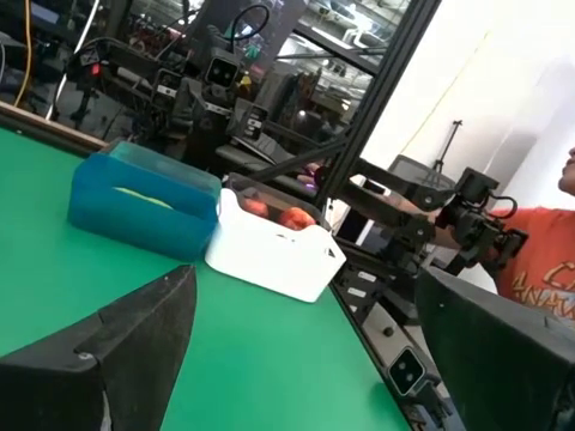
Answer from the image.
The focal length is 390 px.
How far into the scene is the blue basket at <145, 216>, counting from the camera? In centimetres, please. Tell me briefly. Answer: Looking through the camera, the blue basket at <145, 216> is about 46.4 cm away.
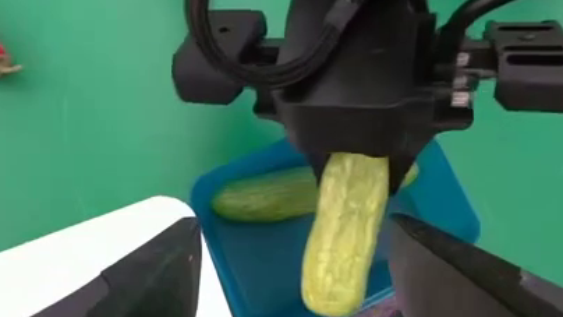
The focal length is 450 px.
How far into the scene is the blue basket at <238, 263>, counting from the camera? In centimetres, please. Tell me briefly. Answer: Looking through the camera, the blue basket at <238, 263> is about 37.7 cm away.
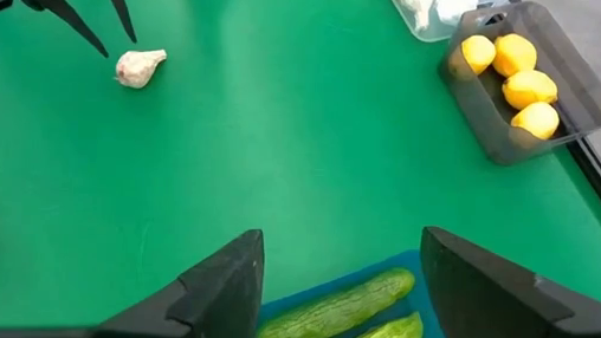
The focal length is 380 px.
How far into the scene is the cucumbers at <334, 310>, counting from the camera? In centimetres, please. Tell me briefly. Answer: Looking through the camera, the cucumbers at <334, 310> is about 35.9 cm away.
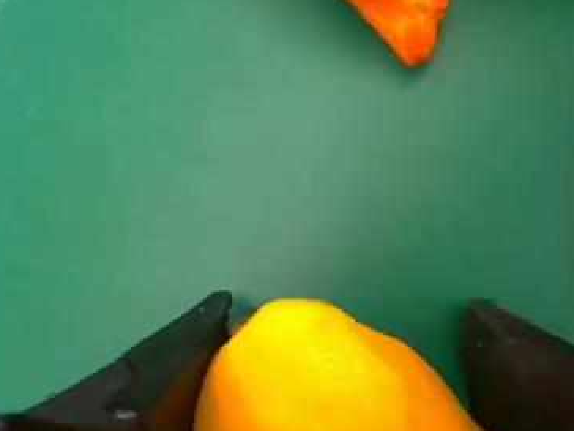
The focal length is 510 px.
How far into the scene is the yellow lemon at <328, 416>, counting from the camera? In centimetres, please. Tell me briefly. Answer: Looking through the camera, the yellow lemon at <328, 416> is about 7.0 cm away.
